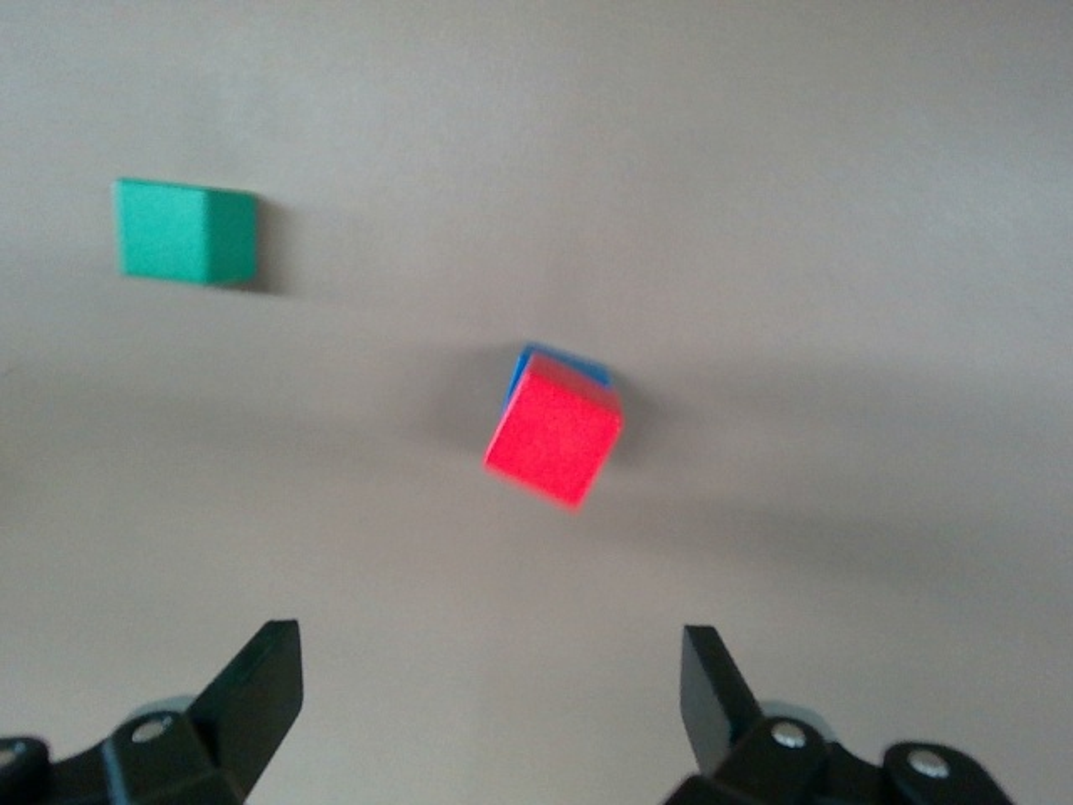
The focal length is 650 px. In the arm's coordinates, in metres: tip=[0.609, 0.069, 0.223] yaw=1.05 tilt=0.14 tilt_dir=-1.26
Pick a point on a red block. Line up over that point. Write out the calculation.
Red block: pixel (554, 433)
Where the gripper would land: (544, 463)
Offset right in the image ≈ 0.005 m
Offset up in the image ≈ 0.014 m
Image right, in the arm's axes = (cos(yaw), sin(yaw)) = (cos(1.05), sin(1.05)) = (0.498, 0.867)
Image up, in the arm's axes = (-sin(yaw), cos(yaw)) = (-0.867, 0.498)
Move = offset right × image right + offset up × image up = 0.005 × (0.498, 0.867) + 0.014 × (-0.867, 0.498) = (-0.010, 0.011) m
Goal = tip + move = (0.609, 0.069) + (-0.010, 0.011) = (0.599, 0.080) m
Length of the move = √((-0.010)² + 0.011²) = 0.015 m
Lined up to begin with (within 0.02 m)? 0.015 < 0.02, so yes
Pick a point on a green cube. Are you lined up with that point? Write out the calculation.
Green cube: pixel (186, 232)
Where the gripper would land: (544, 463)
Offset right in the image ≈ -0.179 m
Offset up in the image ≈ 0.109 m
Image right, in the arm's axes = (cos(yaw), sin(yaw)) = (cos(1.05), sin(1.05)) = (0.498, 0.867)
Image up, in the arm's axes = (-sin(yaw), cos(yaw)) = (-0.867, 0.498)
Move = offset right × image right + offset up × image up = -0.179 × (0.498, 0.867) + 0.109 × (-0.867, 0.498) = (-0.184, -0.101) m
Goal = tip + move = (0.609, 0.069) + (-0.184, -0.101) = (0.425, -0.032) m
Length of the move = √((-0.184)² + (-0.101)²) = 0.210 m
Lined up (within 0.02 m)? 0.210 ≥ 0.02, so no
